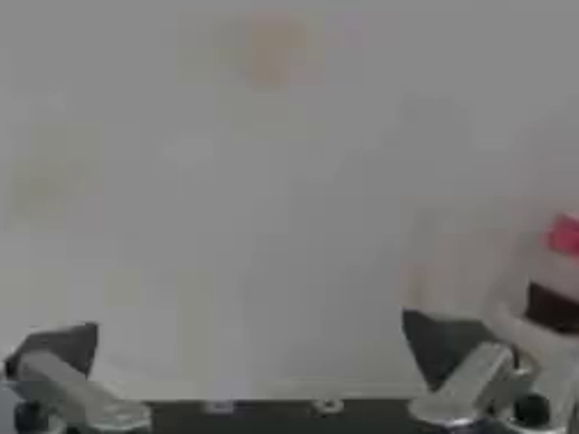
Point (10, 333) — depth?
approx. 68.8 cm

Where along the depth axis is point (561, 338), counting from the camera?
approx. 71.3 cm

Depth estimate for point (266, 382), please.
approx. 75.2 cm

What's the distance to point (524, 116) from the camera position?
approx. 73.8 cm

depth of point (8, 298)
approx. 69.4 cm

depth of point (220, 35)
approx. 67.3 cm

